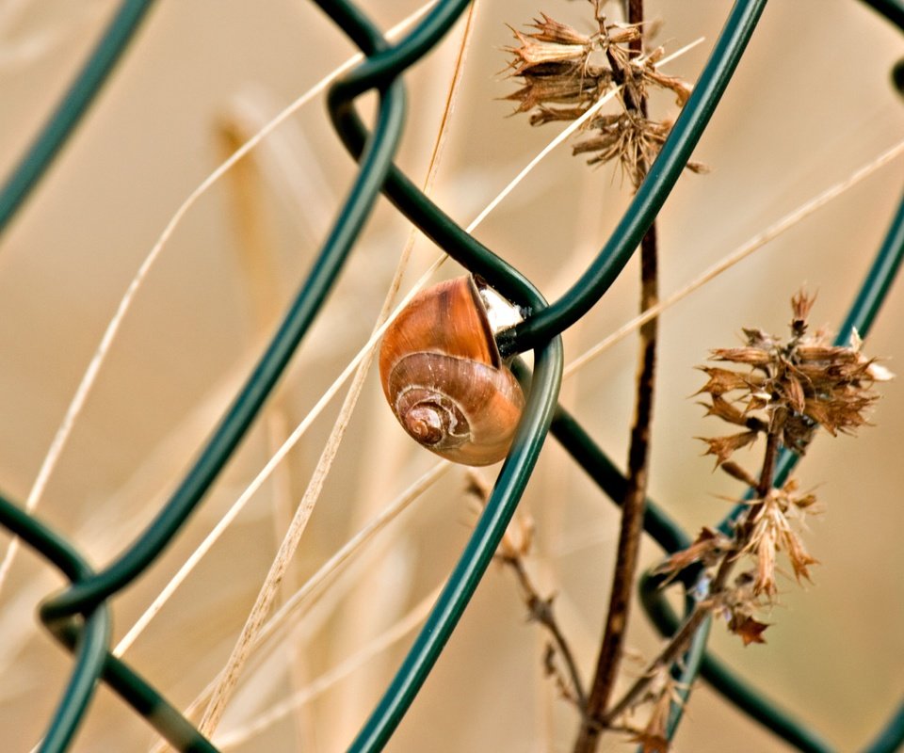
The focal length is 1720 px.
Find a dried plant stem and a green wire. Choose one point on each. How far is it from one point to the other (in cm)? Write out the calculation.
Dried plant stem: pixel (714, 589), depth ≈ 20.2 cm
Green wire: pixel (257, 376), depth ≈ 16.1 cm
Gap across the image ≈ 5.5 cm
Depth gap = 20.2 − 16.1 = 4.1 cm
Total distance = √(gap across the image² + depth gap²) = √(5.5² + 4.1²) = 6.9 cm
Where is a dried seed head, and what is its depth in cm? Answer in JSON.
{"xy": [586, 81], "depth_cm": 18.6}
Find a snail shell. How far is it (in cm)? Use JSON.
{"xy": [451, 375], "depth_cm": 19.1}
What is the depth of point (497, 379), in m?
0.187
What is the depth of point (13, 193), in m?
0.153
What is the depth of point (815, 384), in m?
0.188
